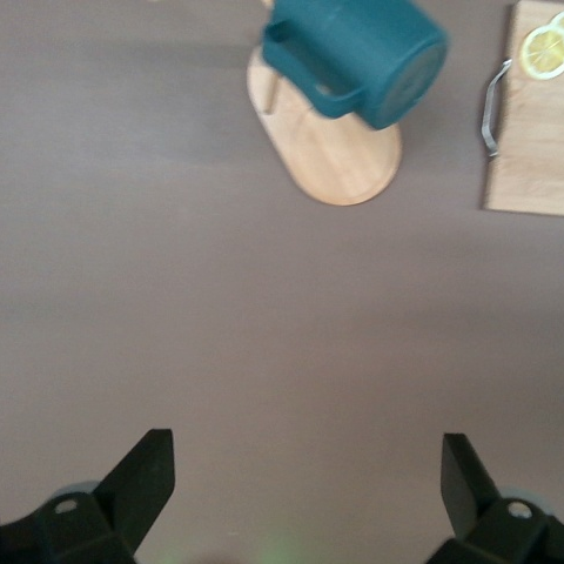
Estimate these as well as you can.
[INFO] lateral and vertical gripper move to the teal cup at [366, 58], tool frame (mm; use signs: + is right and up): [28, 193]
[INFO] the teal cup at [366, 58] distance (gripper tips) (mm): 236
